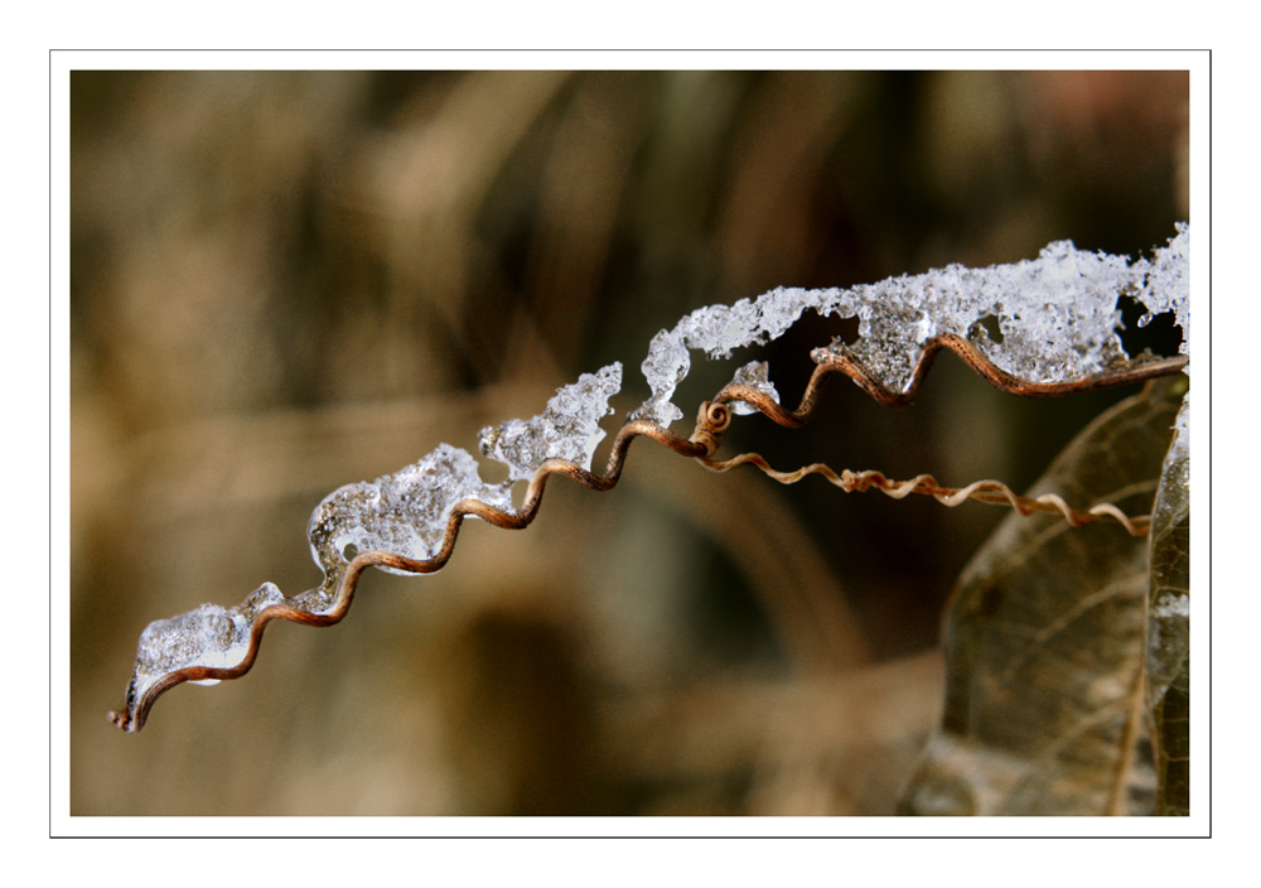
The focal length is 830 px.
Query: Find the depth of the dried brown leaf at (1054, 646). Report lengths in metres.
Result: 0.079
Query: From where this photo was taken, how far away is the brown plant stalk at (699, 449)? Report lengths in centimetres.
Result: 6.1
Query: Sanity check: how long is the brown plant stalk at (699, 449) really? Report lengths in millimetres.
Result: 84
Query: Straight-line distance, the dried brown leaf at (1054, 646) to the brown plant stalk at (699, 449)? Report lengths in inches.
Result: 1.7
